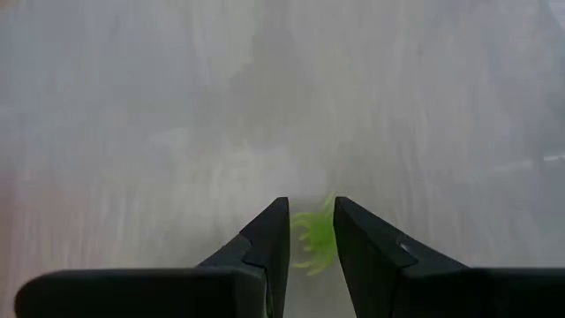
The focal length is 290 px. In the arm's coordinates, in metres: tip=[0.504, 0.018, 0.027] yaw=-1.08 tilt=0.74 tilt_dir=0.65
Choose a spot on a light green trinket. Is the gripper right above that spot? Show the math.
Light green trinket: at (311, 247)
Going straight down, the gripper lands at: (312, 215)
Error right in the image ≈ -0.001 m
Error up in the image ≈ -0.012 m
Image right, in the arm's axes = (cos(yaw), sin(yaw)) = (cos(-1.08), sin(-1.08)) = (0.471, -0.882)
Image up, in the arm's axes = (-sin(yaw), cos(yaw)) = (0.882, 0.471)
Move = error right * image right + error up * image up = -0.001 * (0.471, -0.882) + (-0.012) * (0.882, 0.471) = (-0.011, -0.005) m
New position = tip + move = (0.504, 0.018) + (-0.011, -0.005) = (0.493, 0.013) m
Distance to move = sqrt((-0.011)^2 + (-0.005)^2) = 0.012 m
Lined up (within 0.02 m)? 0.012 < 0.02, so yes
